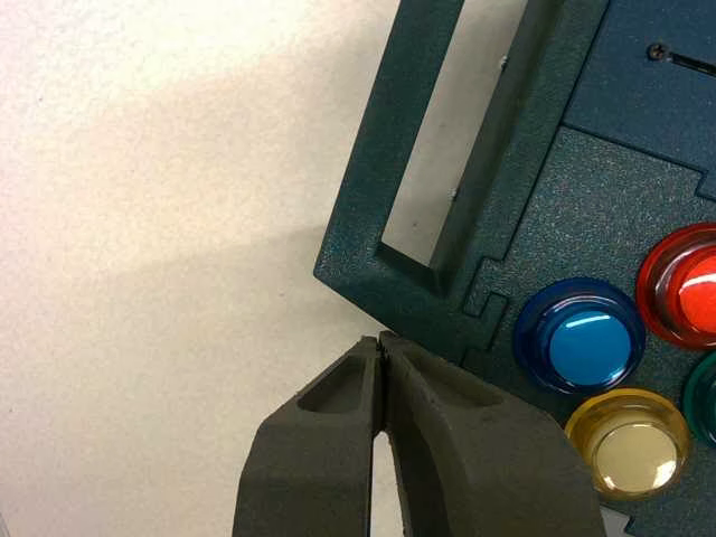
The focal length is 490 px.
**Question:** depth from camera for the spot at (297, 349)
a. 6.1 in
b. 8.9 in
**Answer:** b. 8.9 in

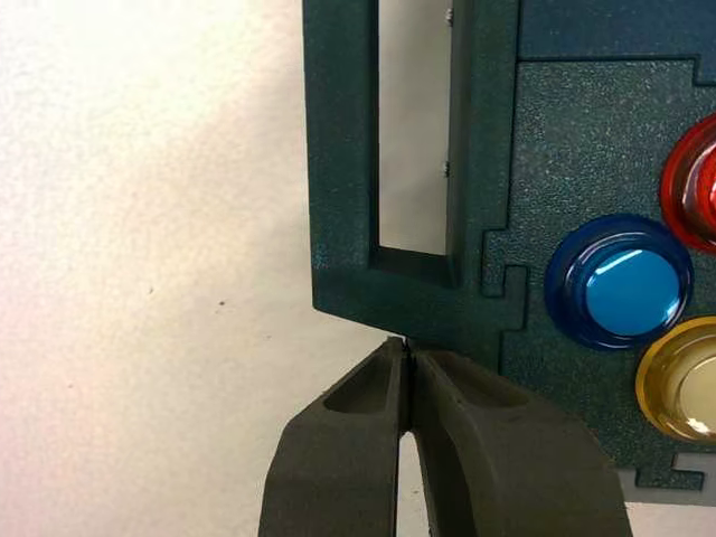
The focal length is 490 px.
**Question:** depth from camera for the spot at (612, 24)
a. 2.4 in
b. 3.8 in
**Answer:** b. 3.8 in

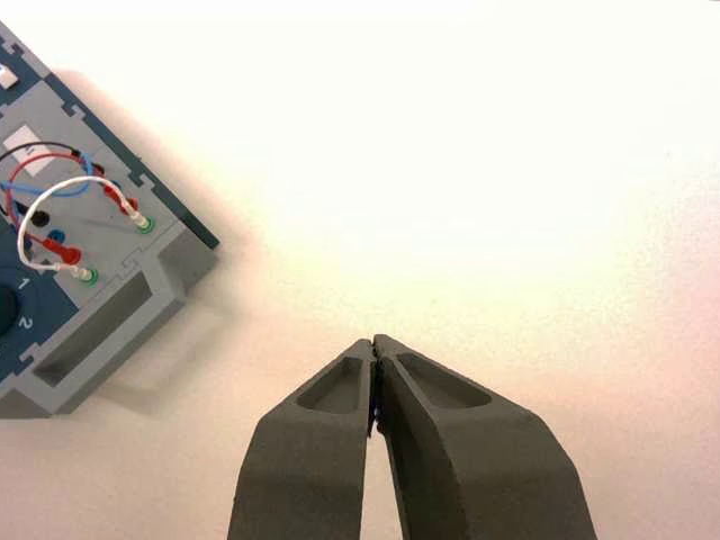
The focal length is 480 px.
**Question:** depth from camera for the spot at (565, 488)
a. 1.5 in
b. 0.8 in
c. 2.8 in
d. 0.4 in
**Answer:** c. 2.8 in

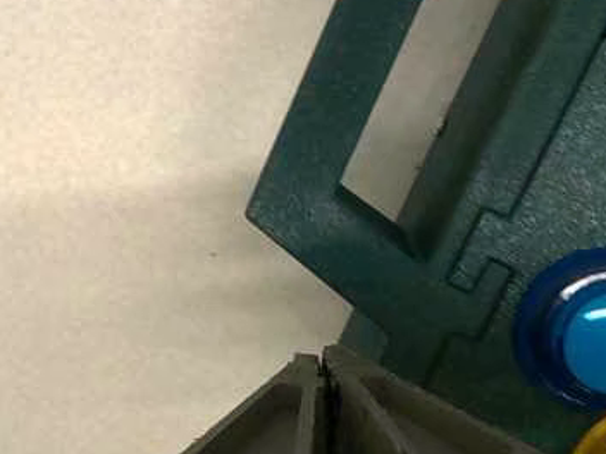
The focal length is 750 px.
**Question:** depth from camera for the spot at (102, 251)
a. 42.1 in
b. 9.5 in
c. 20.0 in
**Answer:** b. 9.5 in

